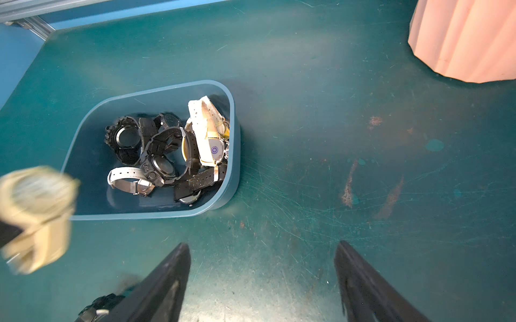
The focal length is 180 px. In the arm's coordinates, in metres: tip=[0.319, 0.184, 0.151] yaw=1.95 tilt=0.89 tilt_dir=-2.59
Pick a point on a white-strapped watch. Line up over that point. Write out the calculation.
White-strapped watch: at (140, 187)
Where the gripper would land: (281, 249)
Error right in the image ≈ -0.199 m
Error up in the image ≈ 0.073 m
Image right, in the arm's axes = (cos(yaw), sin(yaw)) = (cos(1.95), sin(1.95)) = (-0.370, 0.929)
Image up, in the arm's axes = (-sin(yaw), cos(yaw)) = (-0.929, -0.370)
Move = error right * image right + error up * image up = -0.199 * (-0.370, 0.929) + 0.073 * (-0.929, -0.370) = (0.006, -0.212) m
New position = tip + move = (0.319, 0.184) + (0.006, -0.212) = (0.325, -0.028) m
Length of the move = sqrt(0.006^2 + (-0.212)^2) = 0.212 m
Lined up before moving (within 0.02 m)? 0.212 >= 0.02, so no
